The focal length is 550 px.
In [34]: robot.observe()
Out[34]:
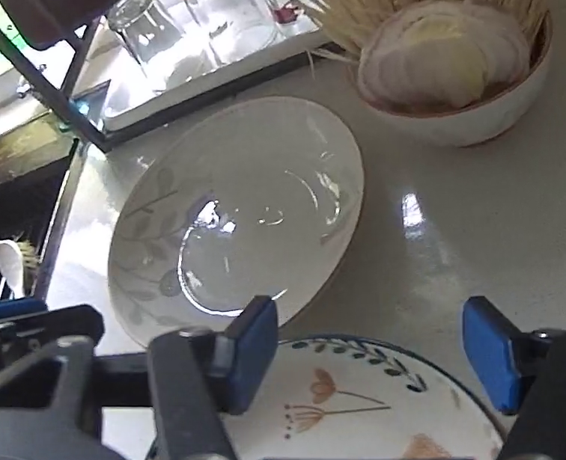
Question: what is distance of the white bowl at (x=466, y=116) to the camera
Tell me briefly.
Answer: Close to 253 mm.

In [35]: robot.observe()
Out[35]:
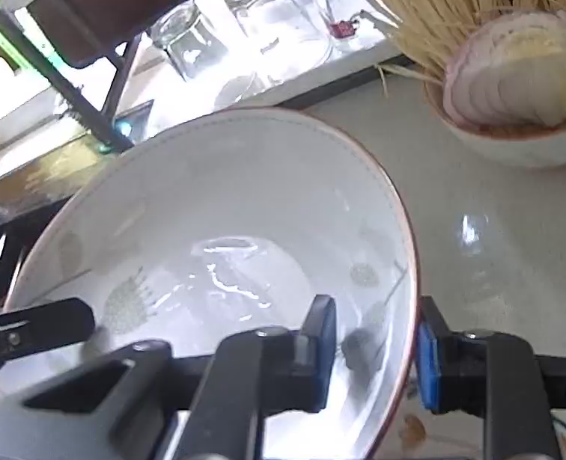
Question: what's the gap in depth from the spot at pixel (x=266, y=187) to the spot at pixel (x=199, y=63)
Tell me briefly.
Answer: Roughly 289 mm farther from the camera.

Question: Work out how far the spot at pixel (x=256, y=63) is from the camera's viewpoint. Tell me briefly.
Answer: 476 mm.

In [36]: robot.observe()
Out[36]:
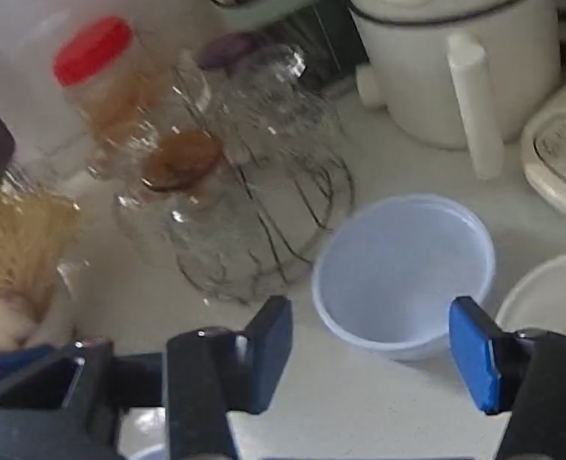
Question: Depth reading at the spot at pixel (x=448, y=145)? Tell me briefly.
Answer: 456 mm from the camera.

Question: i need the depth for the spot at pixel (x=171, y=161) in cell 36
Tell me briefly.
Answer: Roughly 366 mm from the viewpoint.

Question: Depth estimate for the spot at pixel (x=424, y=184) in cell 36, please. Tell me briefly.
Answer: About 448 mm from the camera.

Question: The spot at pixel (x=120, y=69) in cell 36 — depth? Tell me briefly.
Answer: The camera is 516 mm from the spot at pixel (x=120, y=69) in cell 36.

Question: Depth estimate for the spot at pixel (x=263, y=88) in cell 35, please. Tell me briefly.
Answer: 464 mm, roughly.

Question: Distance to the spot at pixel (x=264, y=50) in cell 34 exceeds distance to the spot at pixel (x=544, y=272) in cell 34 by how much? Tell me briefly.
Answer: 166 mm more distance.

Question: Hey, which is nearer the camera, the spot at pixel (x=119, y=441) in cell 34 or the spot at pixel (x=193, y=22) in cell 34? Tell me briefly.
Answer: Should be the spot at pixel (x=119, y=441) in cell 34.

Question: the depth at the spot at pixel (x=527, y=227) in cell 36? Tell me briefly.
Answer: 379 mm or so.

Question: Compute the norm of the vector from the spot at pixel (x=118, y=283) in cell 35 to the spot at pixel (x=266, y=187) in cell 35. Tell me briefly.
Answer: Roughly 76 mm in a straight line.

